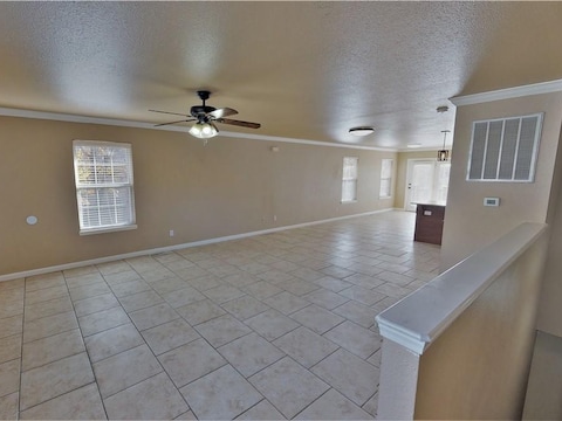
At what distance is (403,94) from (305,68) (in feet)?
4.66

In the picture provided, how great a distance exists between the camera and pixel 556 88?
2946 mm

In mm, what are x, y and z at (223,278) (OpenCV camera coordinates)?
(-846, 970, 3930)

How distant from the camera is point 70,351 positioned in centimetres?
222

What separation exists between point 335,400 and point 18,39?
3.14 meters

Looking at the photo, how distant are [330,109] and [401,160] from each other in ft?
26.3

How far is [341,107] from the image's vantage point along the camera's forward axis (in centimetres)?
380

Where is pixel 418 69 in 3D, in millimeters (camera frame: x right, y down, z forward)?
(1112, -1168, 2493)

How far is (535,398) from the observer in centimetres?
369

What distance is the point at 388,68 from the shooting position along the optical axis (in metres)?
2.45

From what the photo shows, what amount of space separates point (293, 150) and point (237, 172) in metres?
1.90

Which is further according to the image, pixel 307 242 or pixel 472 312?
pixel 307 242

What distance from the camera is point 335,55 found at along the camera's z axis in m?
2.13

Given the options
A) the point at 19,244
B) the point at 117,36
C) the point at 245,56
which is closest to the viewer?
the point at 117,36

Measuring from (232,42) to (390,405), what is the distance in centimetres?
207

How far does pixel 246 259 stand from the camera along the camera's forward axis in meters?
4.88

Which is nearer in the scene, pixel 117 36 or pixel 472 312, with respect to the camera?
pixel 472 312

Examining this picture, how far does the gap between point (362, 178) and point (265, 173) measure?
4240 mm

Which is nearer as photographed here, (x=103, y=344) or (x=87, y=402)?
(x=87, y=402)

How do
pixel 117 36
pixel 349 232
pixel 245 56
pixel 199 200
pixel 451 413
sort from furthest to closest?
pixel 349 232 > pixel 199 200 > pixel 245 56 > pixel 117 36 > pixel 451 413

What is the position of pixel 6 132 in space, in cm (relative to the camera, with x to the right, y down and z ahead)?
(-368, -104, 335)

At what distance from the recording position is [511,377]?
2612mm

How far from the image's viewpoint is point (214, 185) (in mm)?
5711
